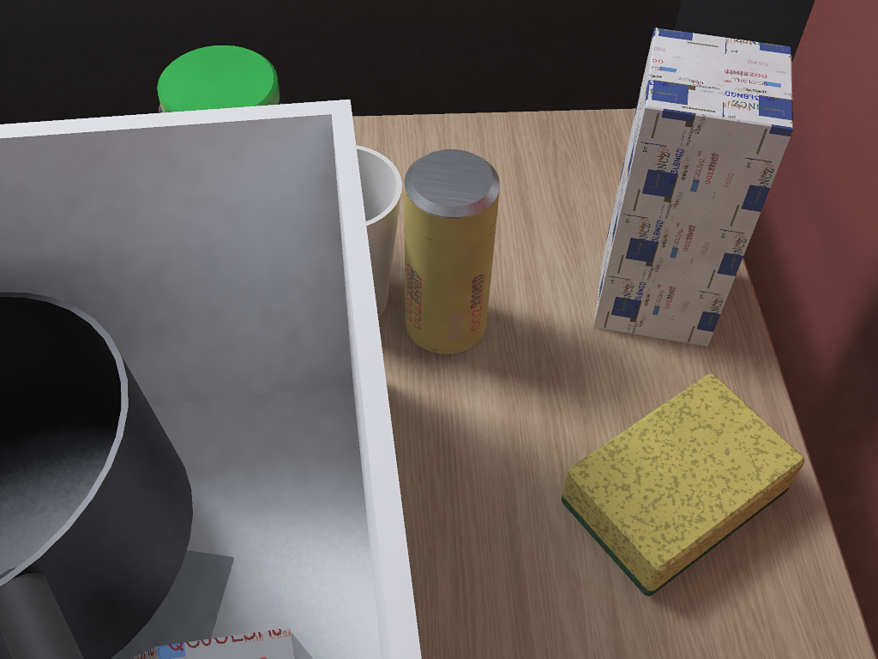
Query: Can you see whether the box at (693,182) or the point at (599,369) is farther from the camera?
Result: point at (599,369)
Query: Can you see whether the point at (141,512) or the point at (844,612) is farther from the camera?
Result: point at (844,612)
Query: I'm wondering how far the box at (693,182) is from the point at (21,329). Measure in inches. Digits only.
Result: 14.1
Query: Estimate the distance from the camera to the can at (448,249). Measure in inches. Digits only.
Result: 22.1
